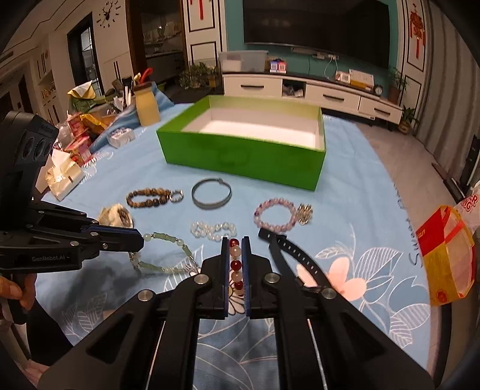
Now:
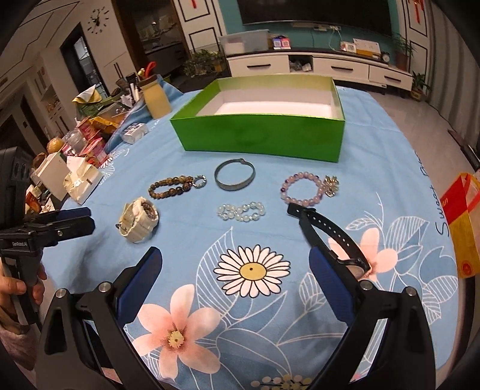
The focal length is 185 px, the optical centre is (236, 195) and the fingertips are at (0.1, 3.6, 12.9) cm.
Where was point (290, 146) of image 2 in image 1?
[270, 171]
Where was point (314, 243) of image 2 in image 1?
[281, 268]
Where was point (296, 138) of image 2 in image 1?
[276, 164]
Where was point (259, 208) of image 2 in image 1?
[231, 229]
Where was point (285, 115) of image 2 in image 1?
[267, 141]
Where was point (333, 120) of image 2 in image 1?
[313, 151]
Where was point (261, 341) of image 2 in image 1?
[224, 358]
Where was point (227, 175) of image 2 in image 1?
[204, 193]
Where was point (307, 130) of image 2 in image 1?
[288, 157]
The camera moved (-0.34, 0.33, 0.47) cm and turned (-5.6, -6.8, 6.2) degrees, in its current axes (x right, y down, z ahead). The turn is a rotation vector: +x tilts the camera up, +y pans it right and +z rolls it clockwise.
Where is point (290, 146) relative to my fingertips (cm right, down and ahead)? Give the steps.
Match in image 1: (270, 171)
Lens distortion: small
Without the rotation = (270, 171) rotated by (5.6, 6.8, -6.2) degrees = (290, 146)
Parallax in x = 290 - 290 = 0 px, too small to triangulate
Estimated depth ~ 25.3 cm
Right of the camera ~ 7.8 cm
Down from the camera ~ -7.0 cm
Offset = (right, down, depth) - fingertips = (7.8, -7.0, 25.3) - (0.1, 3.6, 12.9) = (7.7, -10.6, 12.4) cm
Is that point where the fingertips would close? no
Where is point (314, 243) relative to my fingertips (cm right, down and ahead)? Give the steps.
Match in image 1: (281, 268)
Lens distortion: small
Without the rotation = (281, 268) rotated by (5.6, 6.8, -6.2) degrees = (310, 244)
Parallax in x = 310 - 314 = -4 px, too small to triangulate
Estimated depth ~ 16.7 cm
Right of the camera ~ 7.7 cm
Down from the camera ~ 4.7 cm
Offset = (right, down, depth) - fingertips = (7.7, 4.7, 16.7) - (0.1, 3.6, 12.9) = (7.6, 1.1, 3.8) cm
Is that point where the fingertips would close? no
